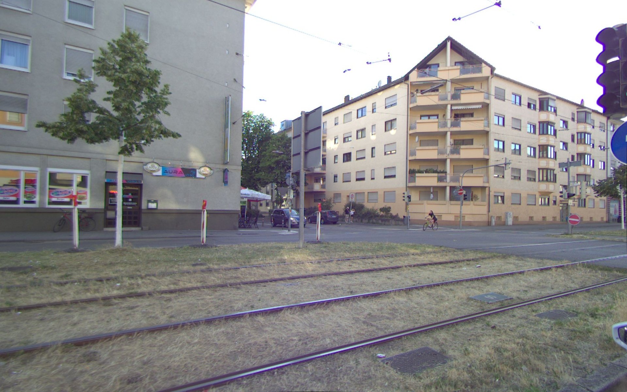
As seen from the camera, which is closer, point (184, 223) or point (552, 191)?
point (184, 223)

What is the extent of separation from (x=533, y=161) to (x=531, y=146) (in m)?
1.77

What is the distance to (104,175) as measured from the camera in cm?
1635

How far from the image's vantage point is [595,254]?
9953 mm

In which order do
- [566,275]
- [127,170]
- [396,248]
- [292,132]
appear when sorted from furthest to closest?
[127,170] → [292,132] → [396,248] → [566,275]

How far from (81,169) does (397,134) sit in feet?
100

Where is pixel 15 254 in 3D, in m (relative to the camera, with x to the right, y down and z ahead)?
(-6.48, 1.17, 6.94)

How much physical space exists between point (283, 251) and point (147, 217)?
493 inches

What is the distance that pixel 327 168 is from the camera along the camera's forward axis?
4987 cm

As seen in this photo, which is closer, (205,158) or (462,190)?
(205,158)

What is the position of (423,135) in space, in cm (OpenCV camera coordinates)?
(1210, -685, 3625)

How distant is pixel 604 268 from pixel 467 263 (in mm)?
3321

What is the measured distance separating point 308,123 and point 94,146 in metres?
12.8

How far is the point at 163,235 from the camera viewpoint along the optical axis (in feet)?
45.7

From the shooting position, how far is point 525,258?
9222mm

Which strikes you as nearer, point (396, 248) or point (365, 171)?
point (396, 248)

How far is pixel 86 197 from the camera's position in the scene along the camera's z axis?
16532 mm

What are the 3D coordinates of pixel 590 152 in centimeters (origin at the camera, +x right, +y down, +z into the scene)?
(4036, -645, 4719)

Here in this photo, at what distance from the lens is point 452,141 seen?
3368cm

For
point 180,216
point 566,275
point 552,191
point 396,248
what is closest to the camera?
point 566,275

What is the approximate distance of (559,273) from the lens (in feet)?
23.4

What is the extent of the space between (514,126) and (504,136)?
263cm

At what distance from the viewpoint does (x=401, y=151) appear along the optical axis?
1455 inches
